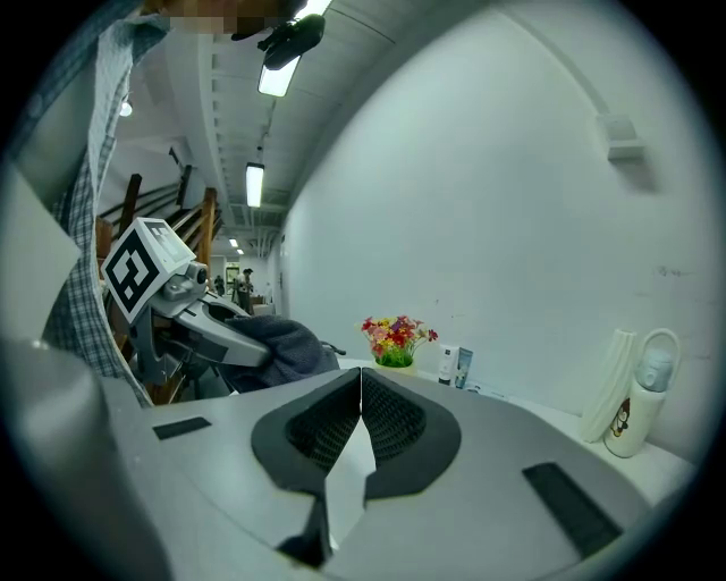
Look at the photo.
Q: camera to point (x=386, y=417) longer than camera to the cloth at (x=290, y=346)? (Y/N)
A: N
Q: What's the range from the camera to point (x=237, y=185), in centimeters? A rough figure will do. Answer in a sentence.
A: The distance between the lens and point (x=237, y=185) is 229 centimeters.
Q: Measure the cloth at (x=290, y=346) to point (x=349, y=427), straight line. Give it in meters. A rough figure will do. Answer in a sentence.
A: As the crow flies, the cloth at (x=290, y=346) to point (x=349, y=427) is 0.11 meters.
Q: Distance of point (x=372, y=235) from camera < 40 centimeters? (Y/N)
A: N
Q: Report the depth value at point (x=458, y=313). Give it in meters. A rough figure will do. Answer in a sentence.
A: The camera sees point (x=458, y=313) at a depth of 0.44 meters.
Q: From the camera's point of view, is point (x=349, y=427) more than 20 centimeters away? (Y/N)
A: N
